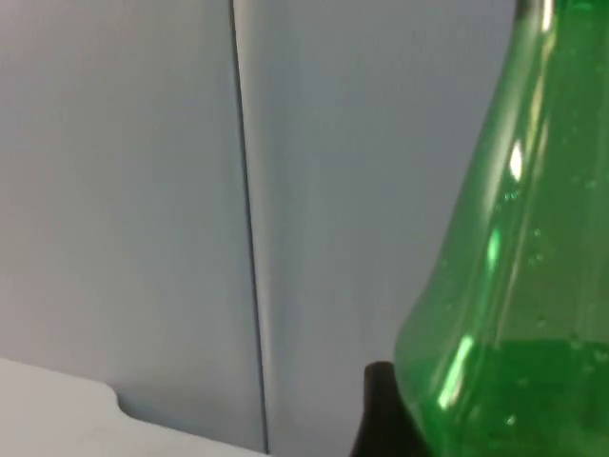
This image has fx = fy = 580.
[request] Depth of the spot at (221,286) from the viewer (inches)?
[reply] 13.9 in
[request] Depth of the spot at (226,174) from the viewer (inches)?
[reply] 12.9 in
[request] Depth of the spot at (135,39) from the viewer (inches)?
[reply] 13.0 in
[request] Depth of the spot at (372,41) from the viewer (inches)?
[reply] 10.5 in
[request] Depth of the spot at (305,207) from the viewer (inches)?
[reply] 12.2 in
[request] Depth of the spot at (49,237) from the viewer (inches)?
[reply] 16.2 in
